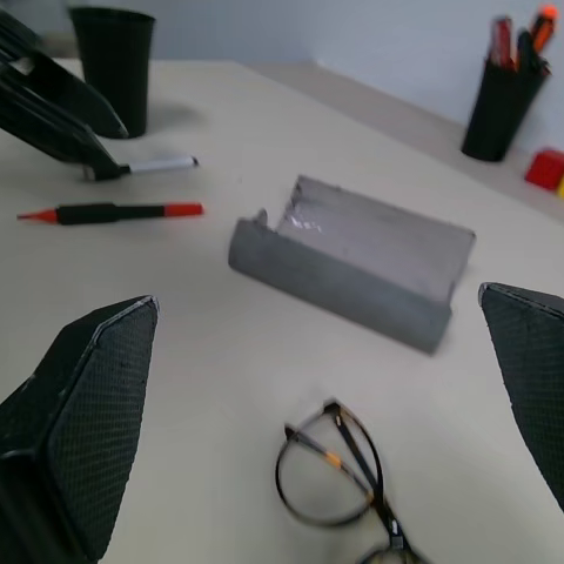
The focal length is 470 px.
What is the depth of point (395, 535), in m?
0.19
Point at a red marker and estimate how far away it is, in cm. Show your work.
Location: (85, 214)
Opposite edges: (18, 218), (202, 206)
Size in pixels = √((202 - 18)² + (218 - 206)²) = 184 px
True size ≈ 13.8 cm
Distance from the camera = focal length · true size / size in pixels = 470 · 13.8 / 184 = 35.2 cm
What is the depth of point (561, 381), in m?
0.07
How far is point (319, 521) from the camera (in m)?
0.20
